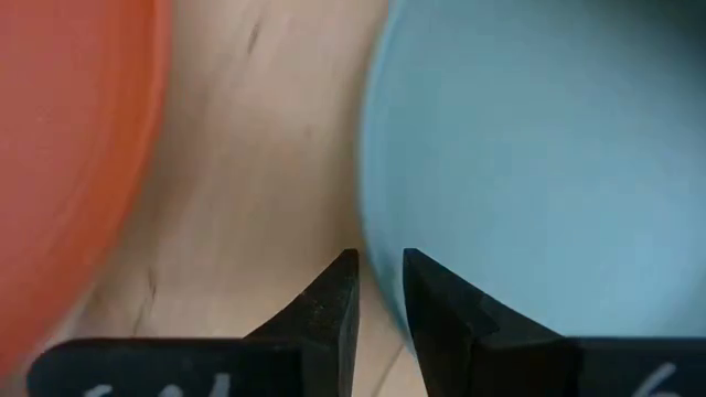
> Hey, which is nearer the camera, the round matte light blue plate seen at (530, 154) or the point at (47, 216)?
Should be the point at (47, 216).
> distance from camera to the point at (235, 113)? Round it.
4 inches from the camera.
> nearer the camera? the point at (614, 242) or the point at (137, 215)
I'd say the point at (137, 215).
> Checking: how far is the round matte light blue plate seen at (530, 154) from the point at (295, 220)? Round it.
Looks like 3 inches.
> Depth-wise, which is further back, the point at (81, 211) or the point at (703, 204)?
I'd go with the point at (703, 204).
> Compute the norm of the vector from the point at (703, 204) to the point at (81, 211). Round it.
8 inches
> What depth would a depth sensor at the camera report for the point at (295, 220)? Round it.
It's 4 inches away.
